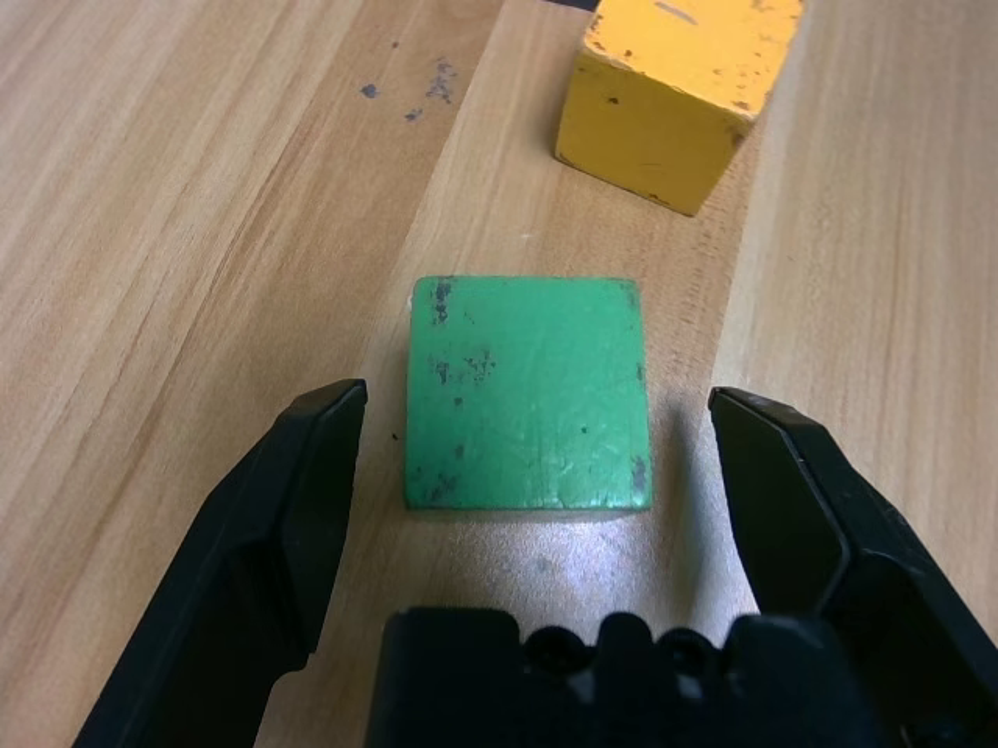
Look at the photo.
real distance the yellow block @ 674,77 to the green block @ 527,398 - 2.9 inches
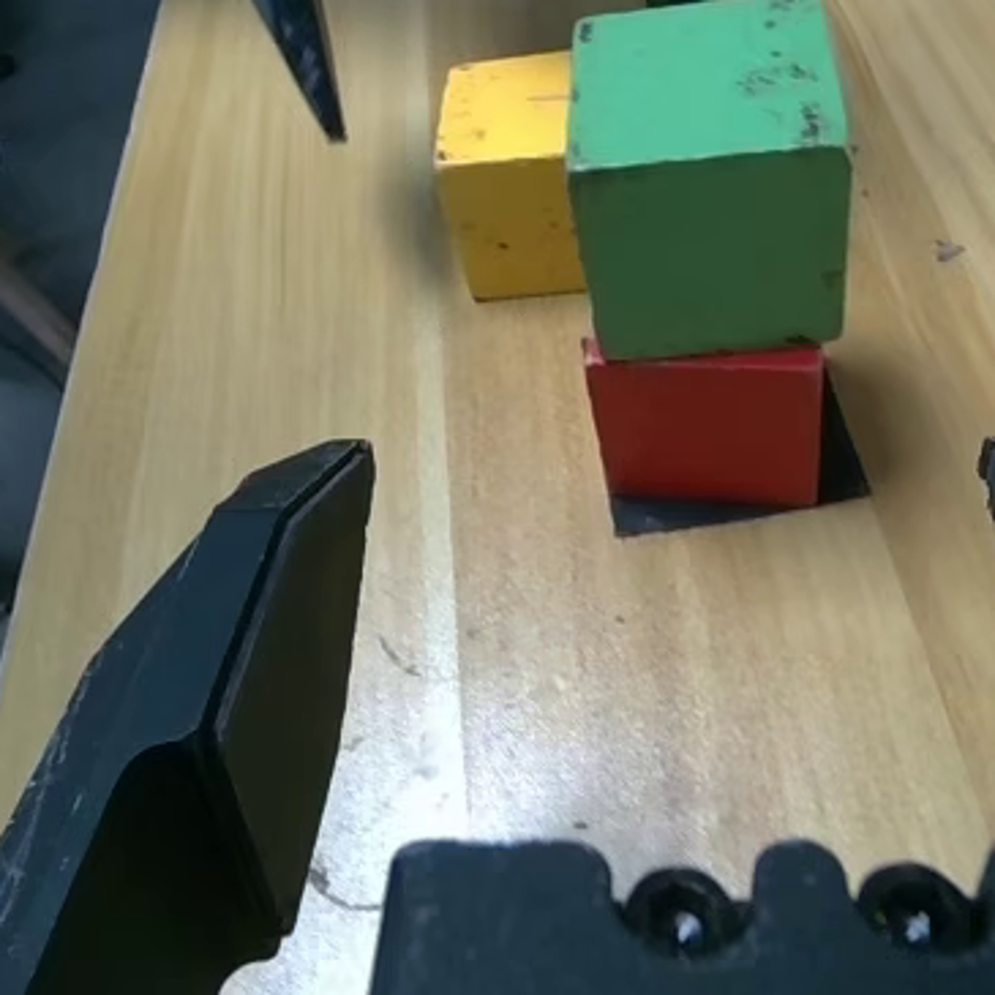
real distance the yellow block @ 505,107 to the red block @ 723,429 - 3.6 inches
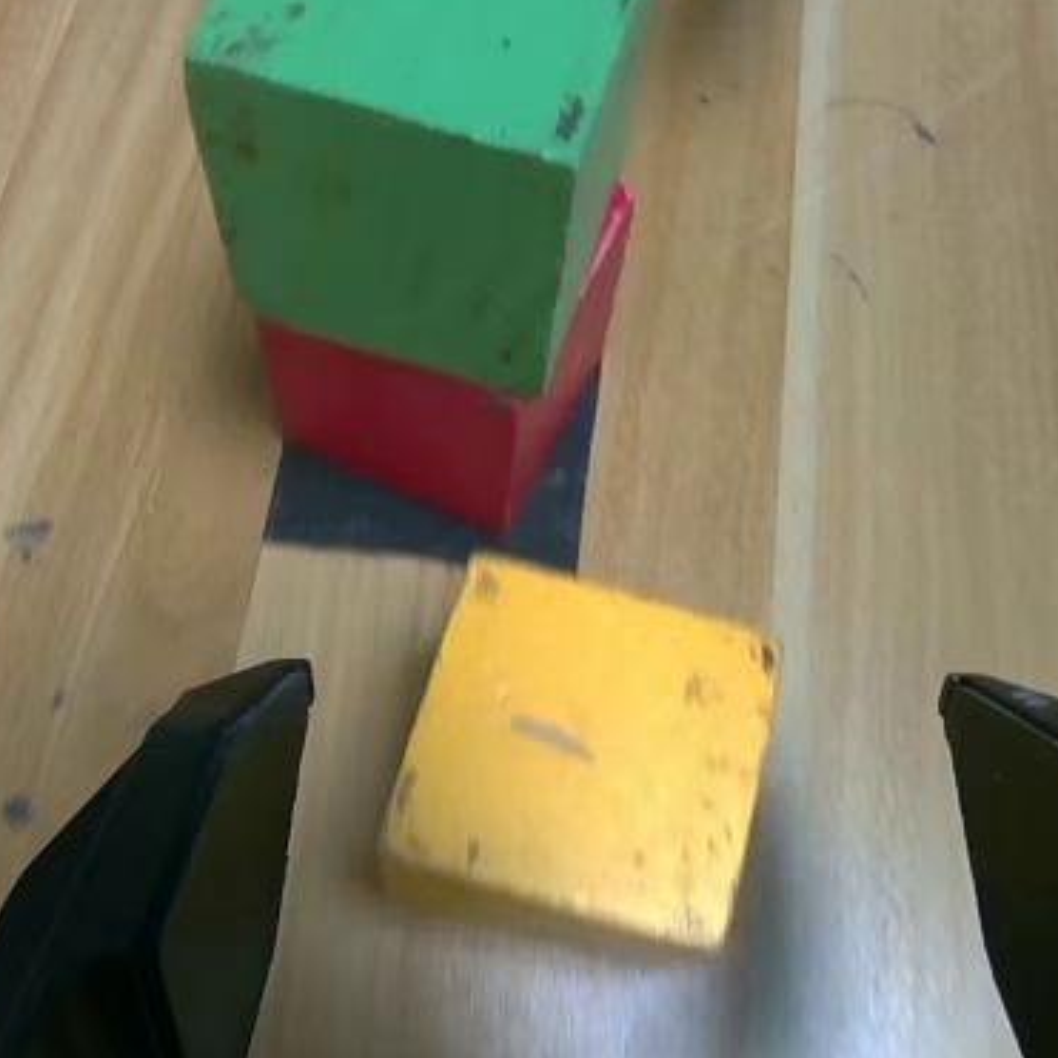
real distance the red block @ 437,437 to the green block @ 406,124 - 2.2 inches
